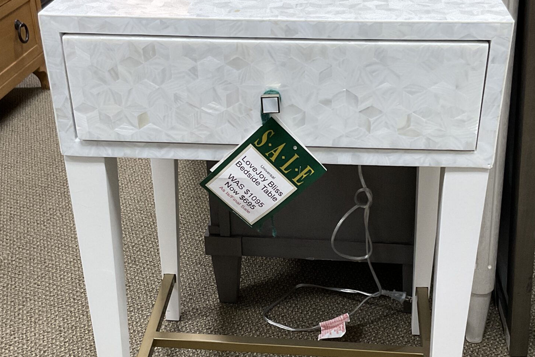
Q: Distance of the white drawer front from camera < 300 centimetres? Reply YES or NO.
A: YES.
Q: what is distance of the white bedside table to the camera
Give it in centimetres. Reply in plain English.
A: About 119.8 centimetres.
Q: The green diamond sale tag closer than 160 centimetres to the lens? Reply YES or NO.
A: YES.
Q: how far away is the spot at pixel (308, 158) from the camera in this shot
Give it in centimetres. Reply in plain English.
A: I'd estimate 123.8 centimetres.
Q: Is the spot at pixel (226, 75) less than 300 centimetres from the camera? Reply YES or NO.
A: YES.
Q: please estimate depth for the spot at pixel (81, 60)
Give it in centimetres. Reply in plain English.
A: About 120.3 centimetres from the camera.
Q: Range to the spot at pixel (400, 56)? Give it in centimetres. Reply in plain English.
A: It's roughly 117.4 centimetres from the lens.
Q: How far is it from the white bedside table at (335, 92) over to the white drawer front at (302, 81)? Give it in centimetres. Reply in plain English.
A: The distance is about 3.8 centimetres.
